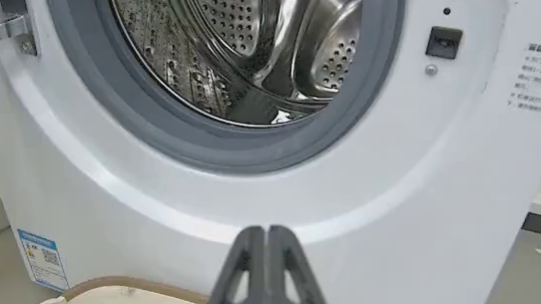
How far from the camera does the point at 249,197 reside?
1.690ft

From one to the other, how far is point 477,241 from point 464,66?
0.154m

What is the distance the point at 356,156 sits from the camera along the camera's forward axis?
1.480ft

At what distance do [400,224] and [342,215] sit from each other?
2.33 inches

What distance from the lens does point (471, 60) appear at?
0.378 meters

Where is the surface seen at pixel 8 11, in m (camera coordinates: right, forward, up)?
(-0.260, 0.494, 0.139)

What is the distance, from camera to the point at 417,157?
0.430 m

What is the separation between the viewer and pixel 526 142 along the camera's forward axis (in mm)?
374

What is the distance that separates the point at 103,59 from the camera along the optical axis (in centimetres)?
52.6

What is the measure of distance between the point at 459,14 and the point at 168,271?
0.424 metres

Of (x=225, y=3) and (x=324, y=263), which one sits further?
(x=225, y=3)

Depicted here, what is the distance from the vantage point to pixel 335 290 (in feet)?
1.667

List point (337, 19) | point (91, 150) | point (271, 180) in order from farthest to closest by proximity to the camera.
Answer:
1. point (337, 19)
2. point (91, 150)
3. point (271, 180)

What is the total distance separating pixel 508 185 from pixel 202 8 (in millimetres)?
618

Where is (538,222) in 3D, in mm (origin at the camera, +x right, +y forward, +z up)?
(506, 923, -135)

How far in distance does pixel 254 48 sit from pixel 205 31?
92mm

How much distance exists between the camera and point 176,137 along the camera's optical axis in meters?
0.519

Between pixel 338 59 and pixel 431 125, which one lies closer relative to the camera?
pixel 431 125

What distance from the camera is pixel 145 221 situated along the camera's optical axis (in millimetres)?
565

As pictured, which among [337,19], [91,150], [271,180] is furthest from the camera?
[337,19]

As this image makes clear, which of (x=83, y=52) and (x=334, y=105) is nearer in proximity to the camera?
(x=334, y=105)

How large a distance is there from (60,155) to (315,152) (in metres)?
0.306

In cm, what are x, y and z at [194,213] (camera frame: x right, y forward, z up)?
(-8.7, 55.1, -7.1)
